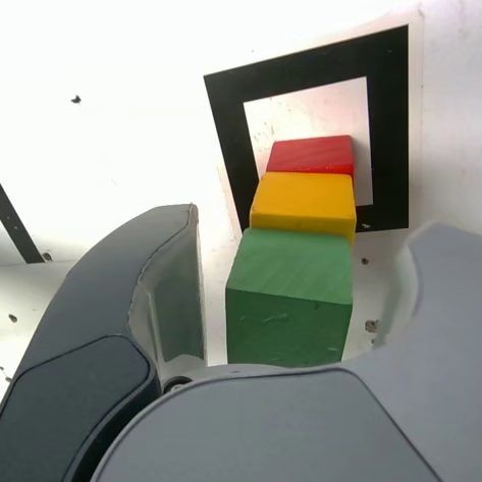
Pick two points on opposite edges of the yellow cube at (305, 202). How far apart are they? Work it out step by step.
Real size: about 4.0 cm
Endpoints: (256, 194), (355, 210)
Apparent size = sqrt((355 - 256)^2 + (210 - 194)^2) = 100 px
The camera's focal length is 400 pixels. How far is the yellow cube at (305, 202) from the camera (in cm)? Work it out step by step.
Depth = focal length * real size / apparent size = 400 * 4.0 / 100 = 16.0 cm
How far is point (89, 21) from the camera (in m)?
0.211
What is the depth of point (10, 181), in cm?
28.9
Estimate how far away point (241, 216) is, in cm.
25.3
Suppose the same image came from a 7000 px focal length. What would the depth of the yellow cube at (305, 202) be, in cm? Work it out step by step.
Depth = focal length * real size / apparent size = 7000 * 4.0 / 100 = 280.0 cm
